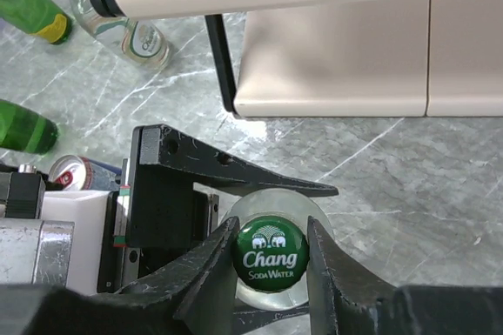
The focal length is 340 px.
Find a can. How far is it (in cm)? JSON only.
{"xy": [76, 171], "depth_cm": 34.9}
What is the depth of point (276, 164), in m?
0.434
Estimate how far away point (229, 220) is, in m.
0.136
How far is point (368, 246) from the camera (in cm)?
38.6
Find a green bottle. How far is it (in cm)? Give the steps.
Pixel: (26, 131)
Edge pixels: (22, 150), (30, 110)
Size in the image = sqrt((30 - 22)^2 + (150 - 110)^2) = 41 px
True size ≈ 6.2 cm
Depth = focal length * true size / size in the image = 340 * 6.2 / 41 = 51.4 cm
